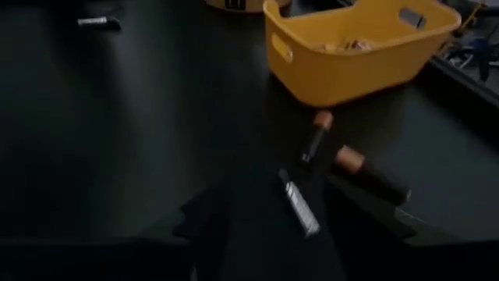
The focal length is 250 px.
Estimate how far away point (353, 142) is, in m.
0.198
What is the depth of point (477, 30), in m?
1.967
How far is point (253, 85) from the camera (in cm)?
24.1
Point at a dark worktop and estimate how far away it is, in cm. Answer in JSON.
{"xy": [117, 117], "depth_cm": 20.6}
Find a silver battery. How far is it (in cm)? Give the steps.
Pixel: (299, 206)
Edges: (283, 169), (314, 234)
Size in pixels = sqrt((314 - 283)**2 + (234 - 169)**2) = 72 px
Actual size ~ 4.8 cm
Depth = focal length * actual size / size in pixels = 250 * 4.8 / 72 = 16.7 cm
